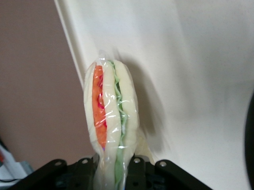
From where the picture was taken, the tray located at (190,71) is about 17.4 centimetres away.
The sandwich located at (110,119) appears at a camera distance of 12.5 centimetres.
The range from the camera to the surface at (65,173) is 9.8 centimetres.
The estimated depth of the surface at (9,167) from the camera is 36.5 centimetres.
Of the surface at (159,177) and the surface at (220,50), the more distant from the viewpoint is the surface at (220,50).
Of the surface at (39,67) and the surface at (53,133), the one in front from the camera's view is the surface at (39,67).
